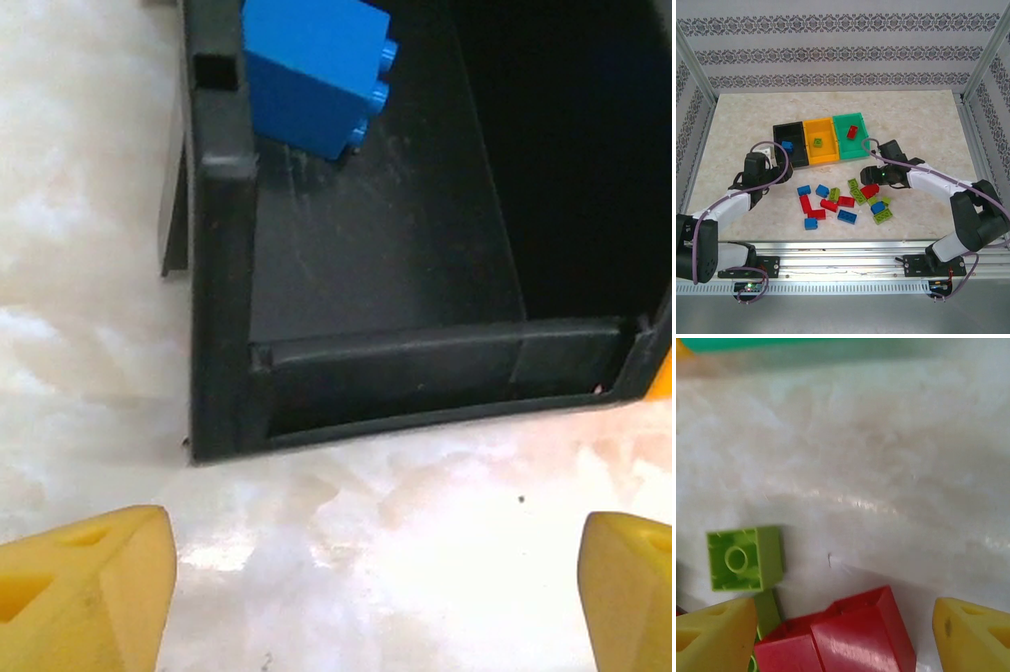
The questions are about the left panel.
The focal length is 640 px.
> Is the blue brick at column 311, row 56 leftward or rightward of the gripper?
left
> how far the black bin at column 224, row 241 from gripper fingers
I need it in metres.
0.052
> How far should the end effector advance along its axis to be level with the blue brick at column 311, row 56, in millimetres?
107
